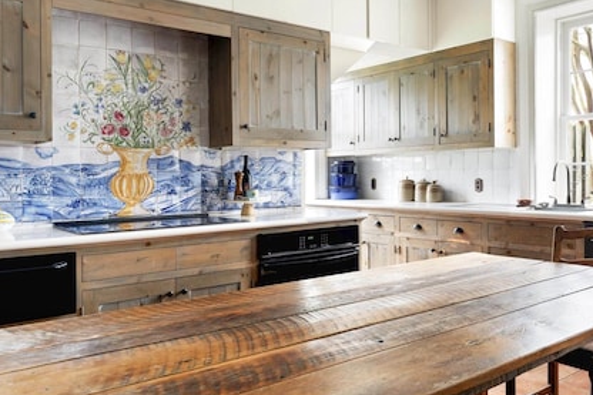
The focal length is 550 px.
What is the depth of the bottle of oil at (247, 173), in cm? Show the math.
Opposite edges: (245, 155), (247, 196)
True size ≈ 28.8 cm
Apparent size = √((247 - 245)² + (196 - 155)²) = 41 px
Distance from the camera = focal length · true size / apparent size = 550 · 28.8 / 41 = 386.3 cm
